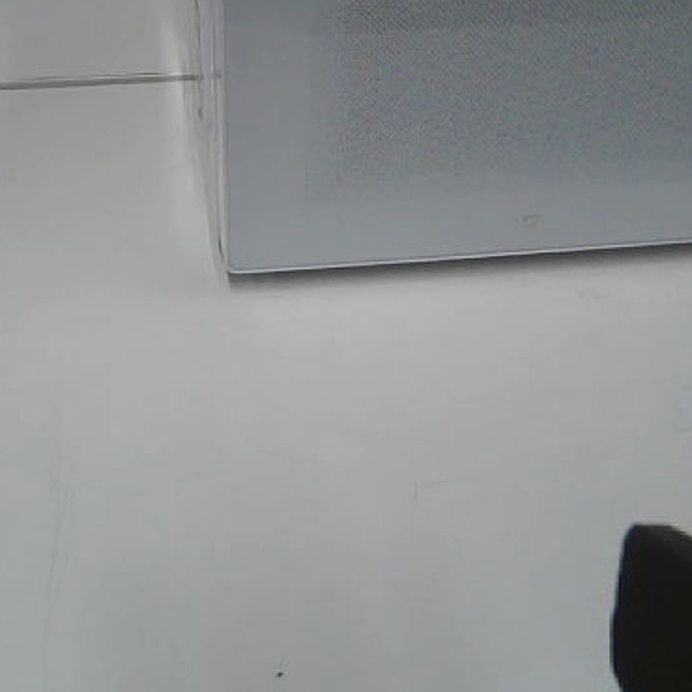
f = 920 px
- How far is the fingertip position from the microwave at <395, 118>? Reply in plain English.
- I estimate 37.1 cm.
